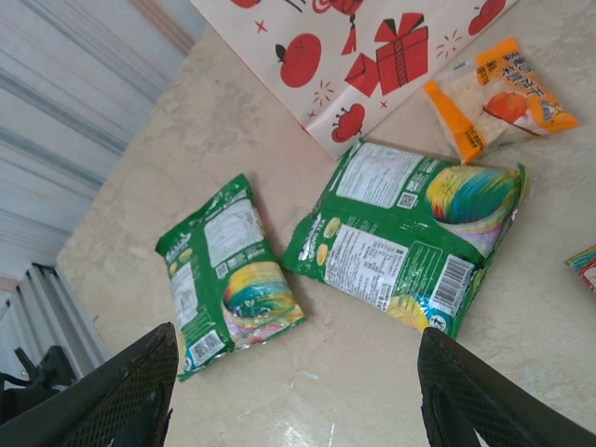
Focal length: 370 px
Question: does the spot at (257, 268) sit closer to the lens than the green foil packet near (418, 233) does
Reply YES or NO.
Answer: NO

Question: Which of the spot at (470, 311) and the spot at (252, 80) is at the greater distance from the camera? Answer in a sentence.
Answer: Of the spot at (470, 311) and the spot at (252, 80), the more distant from the viewpoint is the spot at (252, 80).

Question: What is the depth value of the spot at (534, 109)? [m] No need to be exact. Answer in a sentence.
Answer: The distance between the camera and the spot at (534, 109) comes out to 0.25 meters.

